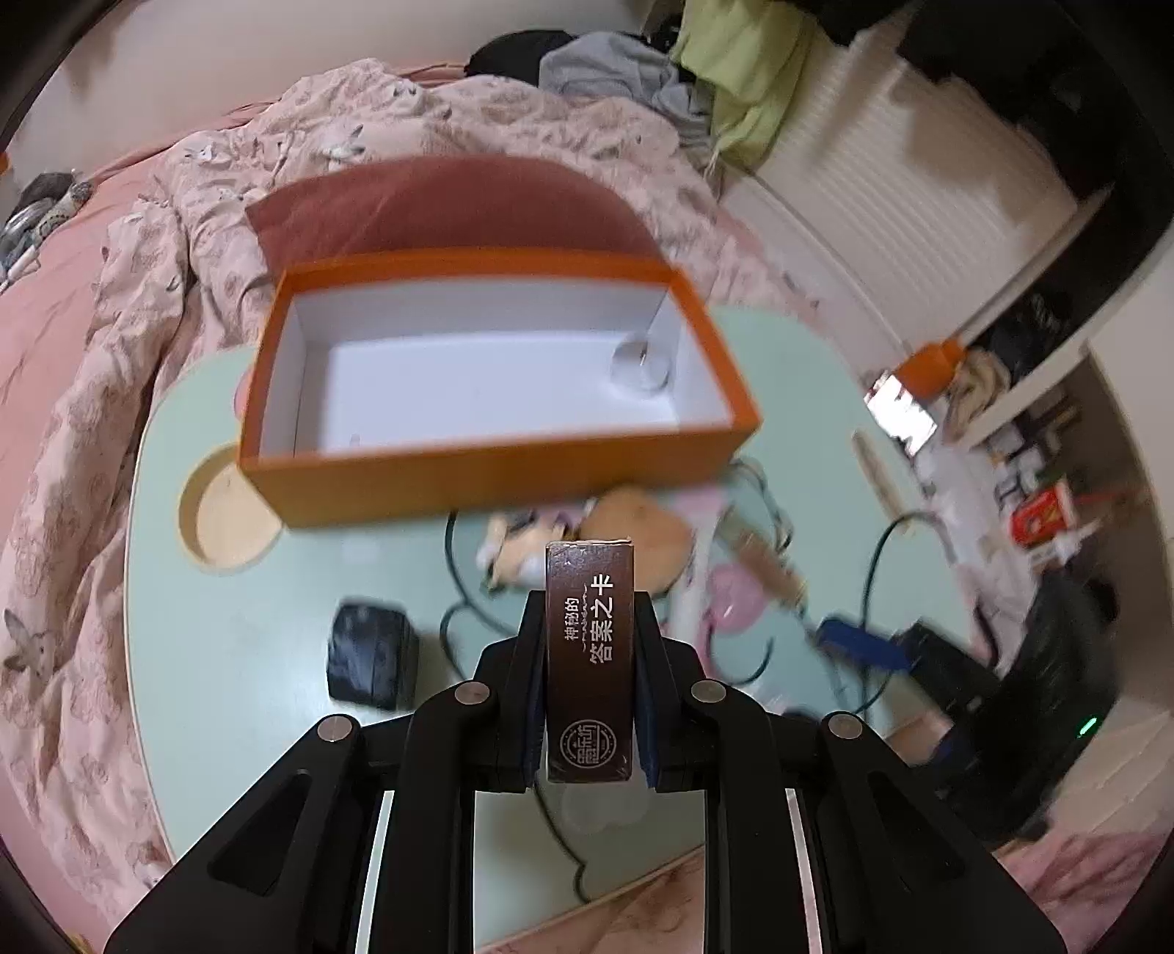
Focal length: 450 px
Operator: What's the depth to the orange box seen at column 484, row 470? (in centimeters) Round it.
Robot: 18 cm
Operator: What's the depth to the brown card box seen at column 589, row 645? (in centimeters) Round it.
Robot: 9 cm
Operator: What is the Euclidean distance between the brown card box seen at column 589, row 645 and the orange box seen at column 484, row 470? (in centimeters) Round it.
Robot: 11 cm
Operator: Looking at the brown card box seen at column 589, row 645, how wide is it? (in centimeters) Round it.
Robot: 2 cm
